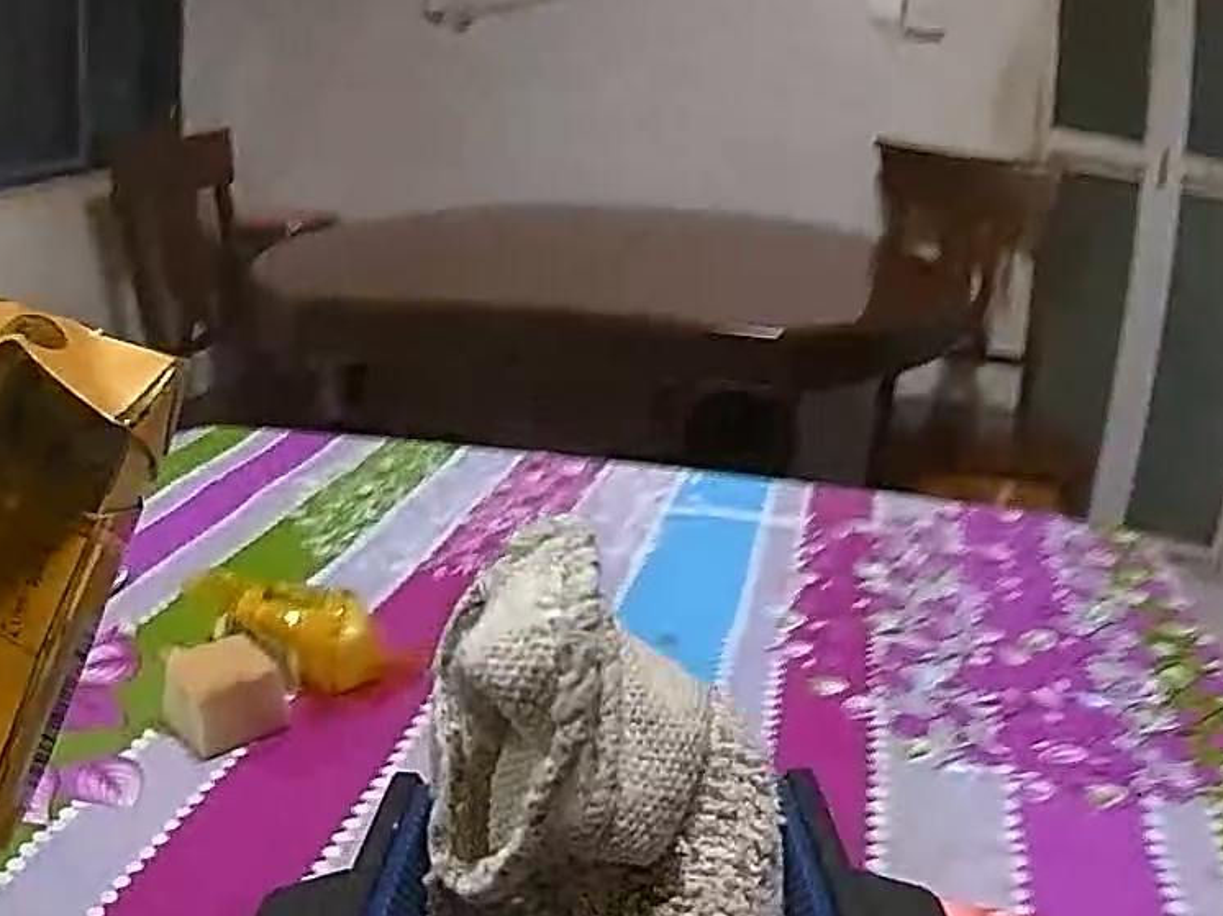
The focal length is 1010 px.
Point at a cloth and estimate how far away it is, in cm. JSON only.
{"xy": [607, 861], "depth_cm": 9.8}
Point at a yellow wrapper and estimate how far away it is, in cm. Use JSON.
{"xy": [15, 507], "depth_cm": 14.9}
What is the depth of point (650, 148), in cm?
210.5
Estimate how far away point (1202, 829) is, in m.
0.34
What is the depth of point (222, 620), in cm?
44.3
